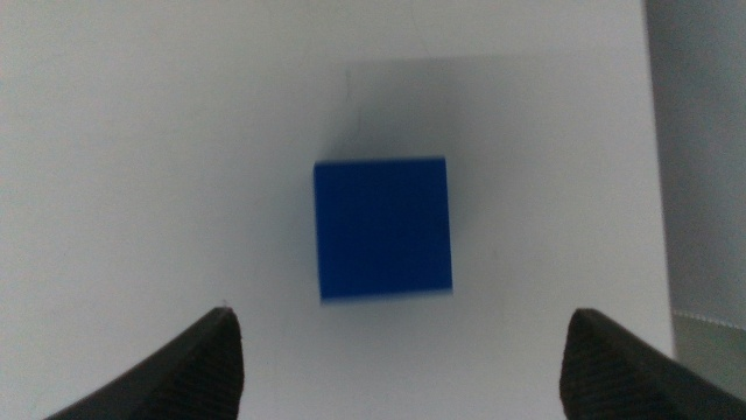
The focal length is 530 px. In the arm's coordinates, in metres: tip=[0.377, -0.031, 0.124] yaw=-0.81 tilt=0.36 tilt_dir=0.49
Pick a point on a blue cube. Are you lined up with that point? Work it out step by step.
Blue cube: pixel (382, 229)
Spot straight below the gripper: (365, 285)
Error right in the image ~ 0.007 m
Error up in the image ~ 0.024 m
Image right, in the arm's axes = (cos(yaw), sin(yaw)) = (cos(-0.81), sin(-0.81)) = (0.689, -0.724)
Image up, in the arm's axes = (-sin(yaw), cos(yaw)) = (0.724, 0.689)
Move = error right * image right + error up * image up = 0.007 * (0.689, -0.724) + 0.024 * (0.724, 0.689) = (0.022, 0.011) m
New position = tip + move = (0.377, -0.031) + (0.022, 0.011) = (0.399, -0.020) m
Length of the move = sqrt(0.022**2 + 0.011**2) = 0.025 m
Lined up (within 0.02 m)? 0.025 >= 0.02, so no
